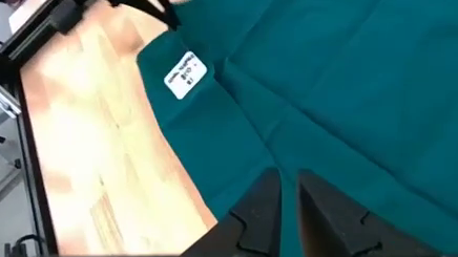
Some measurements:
What would you say the width of the small white label is in mm? No need to be exact.
Answer: 50 millimeters.
Please report the distance between the lens and the cloth at (397, 50). In mm, please. No need to be exact.
Answer: 310 millimeters.
What depth does the camera see the small white label at in mm? No need to be exact.
Answer: 416 millimeters.
